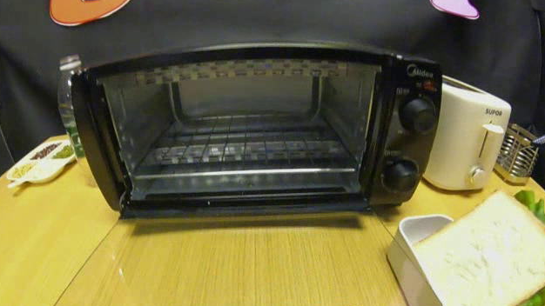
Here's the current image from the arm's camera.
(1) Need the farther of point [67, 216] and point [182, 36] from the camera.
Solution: point [182, 36]
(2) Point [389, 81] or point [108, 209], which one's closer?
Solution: point [389, 81]
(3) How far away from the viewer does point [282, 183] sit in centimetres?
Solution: 30.0
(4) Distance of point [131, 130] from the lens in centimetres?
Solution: 28.1
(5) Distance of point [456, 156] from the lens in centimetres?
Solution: 30.7
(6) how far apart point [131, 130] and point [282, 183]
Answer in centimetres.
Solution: 18.2
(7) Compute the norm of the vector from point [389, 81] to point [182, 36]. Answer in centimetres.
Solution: 52.2
